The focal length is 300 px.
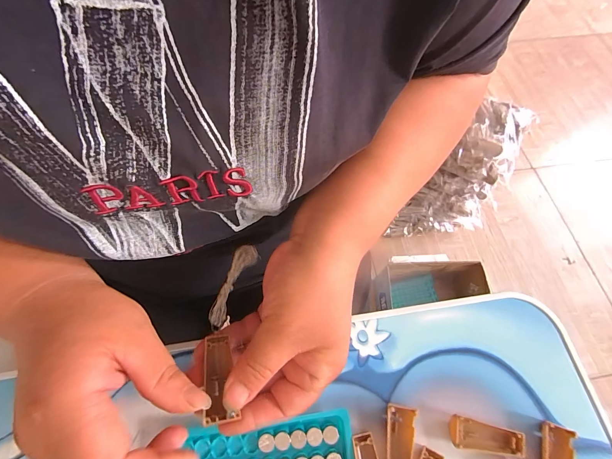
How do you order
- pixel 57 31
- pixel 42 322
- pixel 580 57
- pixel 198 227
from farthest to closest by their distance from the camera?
pixel 580 57 > pixel 198 227 > pixel 42 322 > pixel 57 31

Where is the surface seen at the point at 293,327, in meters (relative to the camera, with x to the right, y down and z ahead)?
(-0.007, 0.055, 0.164)

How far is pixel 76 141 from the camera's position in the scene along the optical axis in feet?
0.431

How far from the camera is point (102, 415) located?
0.415 feet

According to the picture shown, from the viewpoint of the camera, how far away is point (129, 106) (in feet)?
0.434

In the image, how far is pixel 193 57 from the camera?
0.133m

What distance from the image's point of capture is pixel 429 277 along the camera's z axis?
79.0 cm

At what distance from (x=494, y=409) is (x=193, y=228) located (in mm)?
263

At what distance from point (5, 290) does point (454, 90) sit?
1.066ft

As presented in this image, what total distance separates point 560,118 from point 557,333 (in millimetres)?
1216

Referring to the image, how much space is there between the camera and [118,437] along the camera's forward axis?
0.126 metres

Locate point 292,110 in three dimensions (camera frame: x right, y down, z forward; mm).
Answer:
(-7, -59, 148)

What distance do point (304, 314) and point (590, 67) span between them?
168.0cm

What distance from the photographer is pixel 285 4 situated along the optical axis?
12.3cm

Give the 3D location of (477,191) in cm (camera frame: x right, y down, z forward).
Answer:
(39.0, -8.5, 69.6)

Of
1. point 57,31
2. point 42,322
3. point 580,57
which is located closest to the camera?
point 57,31

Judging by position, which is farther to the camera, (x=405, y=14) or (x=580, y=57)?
(x=580, y=57)

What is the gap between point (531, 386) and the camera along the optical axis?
0.239 metres

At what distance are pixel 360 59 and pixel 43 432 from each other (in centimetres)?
22.4

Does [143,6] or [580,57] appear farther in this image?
[580,57]

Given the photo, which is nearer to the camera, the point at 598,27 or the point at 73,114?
the point at 73,114

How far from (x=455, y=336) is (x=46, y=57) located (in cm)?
30.8

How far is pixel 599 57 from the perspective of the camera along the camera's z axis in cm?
126.0
